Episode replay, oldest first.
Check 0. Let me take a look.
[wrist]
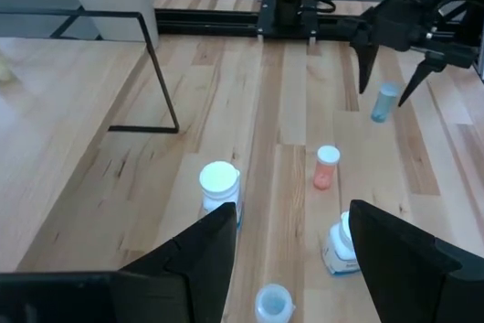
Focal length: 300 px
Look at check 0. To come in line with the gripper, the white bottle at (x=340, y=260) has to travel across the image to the left.
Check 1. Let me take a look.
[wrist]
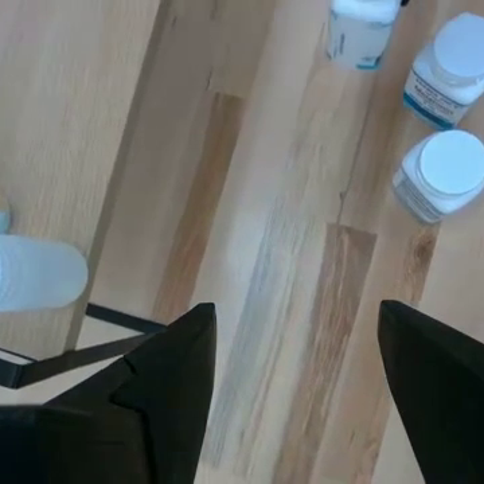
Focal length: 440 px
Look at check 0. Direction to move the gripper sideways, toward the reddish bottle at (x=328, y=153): right.
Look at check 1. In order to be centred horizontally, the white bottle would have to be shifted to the left.
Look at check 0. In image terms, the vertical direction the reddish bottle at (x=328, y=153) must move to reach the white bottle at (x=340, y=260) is down.
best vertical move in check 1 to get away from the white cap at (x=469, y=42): down
